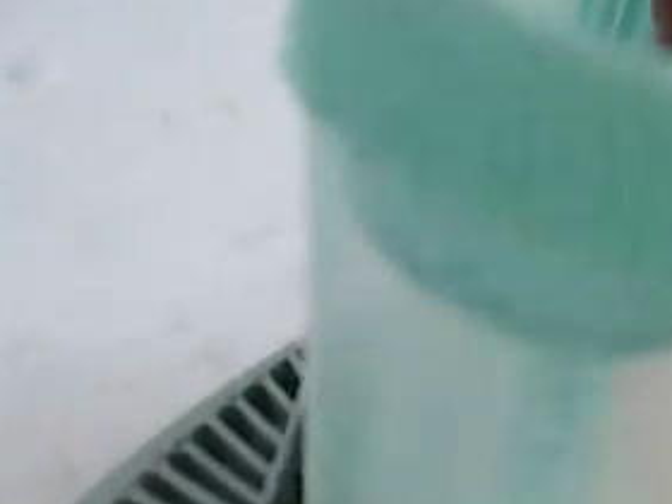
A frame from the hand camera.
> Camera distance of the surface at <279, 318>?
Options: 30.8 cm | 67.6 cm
30.8 cm
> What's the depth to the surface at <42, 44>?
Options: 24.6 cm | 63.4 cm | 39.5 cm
39.5 cm
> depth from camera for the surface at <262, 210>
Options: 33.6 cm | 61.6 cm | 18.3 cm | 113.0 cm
33.6 cm
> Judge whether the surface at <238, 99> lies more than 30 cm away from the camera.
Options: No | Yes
Yes
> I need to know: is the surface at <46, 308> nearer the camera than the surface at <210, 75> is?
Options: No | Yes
Yes
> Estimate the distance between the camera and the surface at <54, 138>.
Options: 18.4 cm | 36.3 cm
36.3 cm
